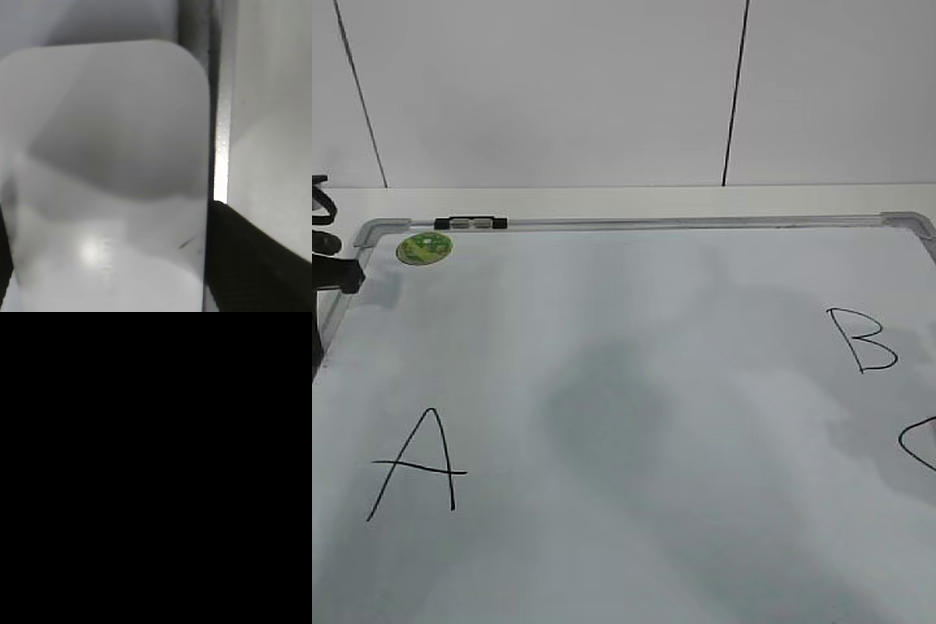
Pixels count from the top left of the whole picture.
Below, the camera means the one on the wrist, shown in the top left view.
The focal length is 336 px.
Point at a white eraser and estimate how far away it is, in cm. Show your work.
Pixel: (101, 137)
Opposite edges: (0, 184), (206, 184)
Size in the image = 206 − 0 = 206 px
Actual size ≈ 5.9 cm
Distance = focal length × actual size ÷ size in the image = 336 × 5.9 ÷ 206 = 9.6 cm
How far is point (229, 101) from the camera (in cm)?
12.3
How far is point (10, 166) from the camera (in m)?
0.095
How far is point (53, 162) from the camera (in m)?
0.093
